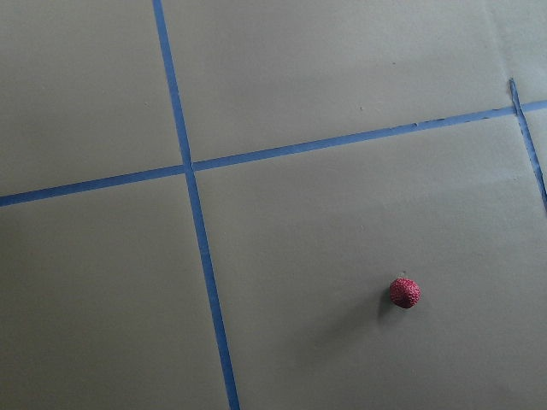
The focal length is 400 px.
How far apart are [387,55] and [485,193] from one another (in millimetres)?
198

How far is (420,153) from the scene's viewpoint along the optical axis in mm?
457

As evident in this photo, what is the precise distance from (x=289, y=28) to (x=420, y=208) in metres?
0.256

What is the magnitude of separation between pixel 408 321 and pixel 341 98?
10.15 inches

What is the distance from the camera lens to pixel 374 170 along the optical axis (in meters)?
0.447

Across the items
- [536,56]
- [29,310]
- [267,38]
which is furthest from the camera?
[536,56]

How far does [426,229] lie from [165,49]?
13.89 inches

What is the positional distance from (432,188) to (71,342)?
16.23 inches

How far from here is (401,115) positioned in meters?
0.461

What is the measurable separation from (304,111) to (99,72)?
0.227 m

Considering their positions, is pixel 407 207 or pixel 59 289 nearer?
pixel 59 289

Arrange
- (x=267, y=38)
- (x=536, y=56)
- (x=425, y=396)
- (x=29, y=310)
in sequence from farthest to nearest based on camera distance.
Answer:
(x=536, y=56), (x=267, y=38), (x=425, y=396), (x=29, y=310)

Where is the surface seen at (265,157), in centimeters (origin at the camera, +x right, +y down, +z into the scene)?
(-0.9, -5.5, 43.7)

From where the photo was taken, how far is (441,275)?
437 millimetres

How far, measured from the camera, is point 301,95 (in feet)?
1.480

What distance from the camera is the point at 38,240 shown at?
0.397m

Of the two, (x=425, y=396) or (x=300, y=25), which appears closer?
(x=425, y=396)

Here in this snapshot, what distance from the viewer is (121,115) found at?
42.5 cm

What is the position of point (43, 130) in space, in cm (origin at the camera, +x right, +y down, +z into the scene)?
(-24.1, -8.0, 41.4)

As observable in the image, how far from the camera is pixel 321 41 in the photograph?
464 mm

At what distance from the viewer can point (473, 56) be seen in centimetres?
48.4

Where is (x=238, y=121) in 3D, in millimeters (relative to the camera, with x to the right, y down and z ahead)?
(-39, -94, 438)

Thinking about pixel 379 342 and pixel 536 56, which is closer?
pixel 379 342
